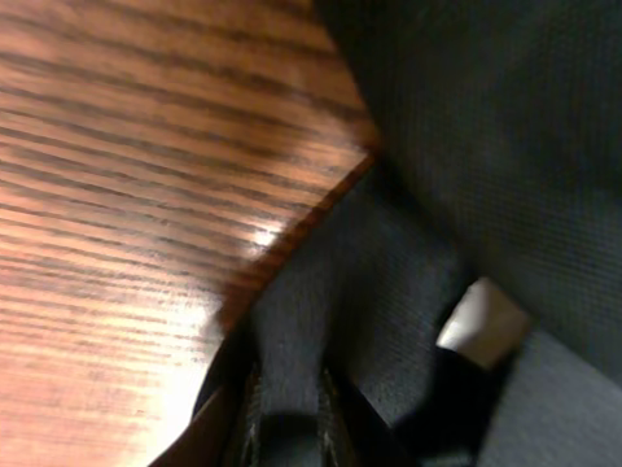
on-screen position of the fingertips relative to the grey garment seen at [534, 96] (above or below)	Below.
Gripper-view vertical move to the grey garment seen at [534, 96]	Up.
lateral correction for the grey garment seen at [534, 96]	Right.
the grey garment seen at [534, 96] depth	68 millimetres.
